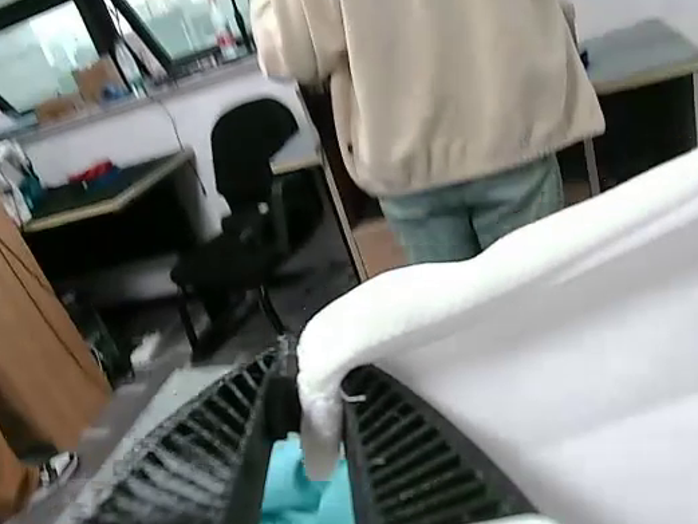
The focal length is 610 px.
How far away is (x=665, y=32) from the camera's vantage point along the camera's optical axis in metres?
1.467

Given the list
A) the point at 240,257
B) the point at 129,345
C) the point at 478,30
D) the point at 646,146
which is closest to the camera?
the point at 478,30

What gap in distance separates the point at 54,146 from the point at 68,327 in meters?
0.880

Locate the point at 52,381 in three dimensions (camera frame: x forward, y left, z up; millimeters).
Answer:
(1813, 887, -357)

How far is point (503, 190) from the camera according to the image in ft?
3.115

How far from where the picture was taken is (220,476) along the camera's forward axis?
0.303ft

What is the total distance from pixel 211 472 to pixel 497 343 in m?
0.068

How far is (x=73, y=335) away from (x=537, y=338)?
201.0 cm

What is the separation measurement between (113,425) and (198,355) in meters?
0.349

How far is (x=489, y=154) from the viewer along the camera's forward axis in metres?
0.901

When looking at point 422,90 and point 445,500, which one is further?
point 422,90

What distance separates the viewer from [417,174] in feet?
3.094

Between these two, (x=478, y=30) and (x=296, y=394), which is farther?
(x=478, y=30)

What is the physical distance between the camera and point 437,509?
8.6cm

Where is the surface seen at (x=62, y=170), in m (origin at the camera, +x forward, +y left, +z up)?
(2.439, 1.156, 0.367)

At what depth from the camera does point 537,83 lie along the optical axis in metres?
0.860

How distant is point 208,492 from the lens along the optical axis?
8.9 cm

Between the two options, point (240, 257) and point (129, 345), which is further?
point (129, 345)

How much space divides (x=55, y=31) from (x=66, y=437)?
1.486m

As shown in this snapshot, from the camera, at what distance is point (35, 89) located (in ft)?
7.859

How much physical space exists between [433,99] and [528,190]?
20.8 centimetres

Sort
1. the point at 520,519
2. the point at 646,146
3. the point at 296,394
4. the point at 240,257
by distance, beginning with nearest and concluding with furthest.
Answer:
1. the point at 520,519
2. the point at 296,394
3. the point at 646,146
4. the point at 240,257

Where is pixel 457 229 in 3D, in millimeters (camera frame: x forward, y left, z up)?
(1029, -182, 54)
